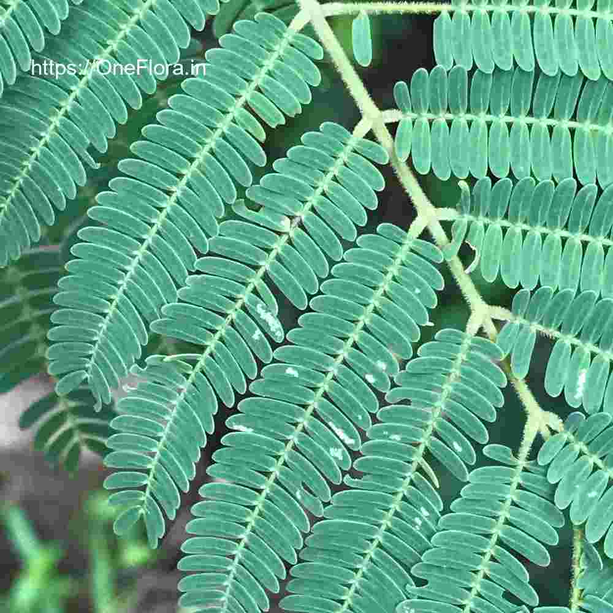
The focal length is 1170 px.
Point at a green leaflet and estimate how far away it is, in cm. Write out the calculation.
Location: (245, 304)
Edge pixels: (120, 525), (348, 135)
Size in the image = sqrt((348 - 120)^2 + (525 - 135)^2) = 452 px
Actual size ≈ 7.4 cm
Distance = focal length * actual size / size in the image = 1170 * 7.4 / 452 = 19.2 cm
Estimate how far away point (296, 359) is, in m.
0.189
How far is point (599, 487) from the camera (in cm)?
18.8
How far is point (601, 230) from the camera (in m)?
0.190
